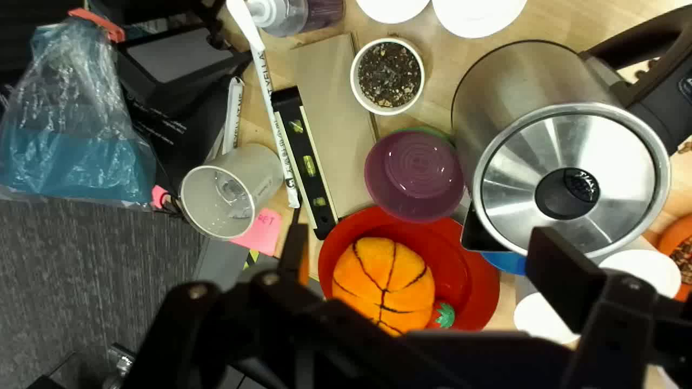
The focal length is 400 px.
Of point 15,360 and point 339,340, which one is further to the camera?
point 15,360

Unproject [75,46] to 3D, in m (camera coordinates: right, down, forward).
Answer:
(-0.294, -0.161, 0.430)

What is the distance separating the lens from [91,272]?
217.9cm

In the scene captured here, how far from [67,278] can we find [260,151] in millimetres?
2330

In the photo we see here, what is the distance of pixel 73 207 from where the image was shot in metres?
2.005

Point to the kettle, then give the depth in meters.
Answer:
[510, 173], 0.265 meters

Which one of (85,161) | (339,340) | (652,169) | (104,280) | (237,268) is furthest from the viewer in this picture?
(104,280)

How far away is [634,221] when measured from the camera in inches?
10.10

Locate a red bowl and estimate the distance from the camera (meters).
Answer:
[475, 302], 0.564 meters

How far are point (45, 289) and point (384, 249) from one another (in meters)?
2.642

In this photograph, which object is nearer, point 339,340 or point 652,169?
point 339,340

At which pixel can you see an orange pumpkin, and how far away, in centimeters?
(383, 280), 49.8 centimeters

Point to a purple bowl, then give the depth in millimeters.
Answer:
(414, 173), 502 millimeters

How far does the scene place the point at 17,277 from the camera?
236.8cm

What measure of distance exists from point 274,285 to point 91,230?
2.329 meters

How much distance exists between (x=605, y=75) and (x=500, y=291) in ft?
1.139

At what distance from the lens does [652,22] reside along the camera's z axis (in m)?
0.316

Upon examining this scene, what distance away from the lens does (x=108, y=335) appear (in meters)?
2.391

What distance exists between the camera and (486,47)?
428mm

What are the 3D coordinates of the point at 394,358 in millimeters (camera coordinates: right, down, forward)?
(9, 32, 77)

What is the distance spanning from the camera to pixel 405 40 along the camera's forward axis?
15.77 inches
